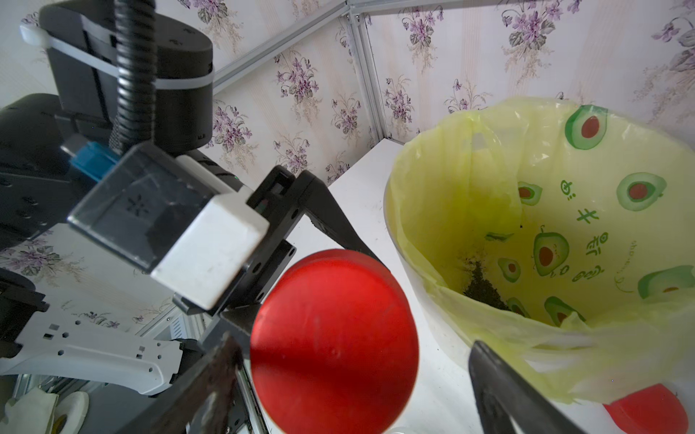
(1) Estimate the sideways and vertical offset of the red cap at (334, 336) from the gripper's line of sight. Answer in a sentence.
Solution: Pointing the fingers straight at the red cap at (334, 336) calls for a shift of 0.6 cm left and 0.9 cm up.
